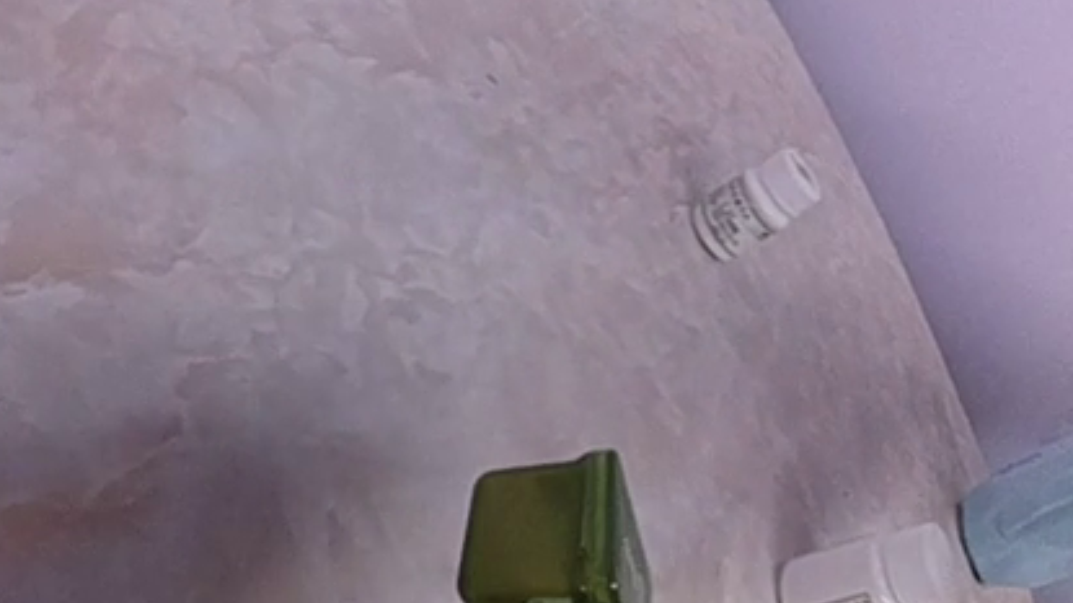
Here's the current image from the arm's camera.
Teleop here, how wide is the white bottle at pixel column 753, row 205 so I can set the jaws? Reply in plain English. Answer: To fit around the white bottle at pixel column 753, row 205, the fingers should spread 2.8 cm.
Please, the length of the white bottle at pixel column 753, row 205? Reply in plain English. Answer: Taking its longest dimension, the white bottle at pixel column 753, row 205 measures about 5.4 cm.
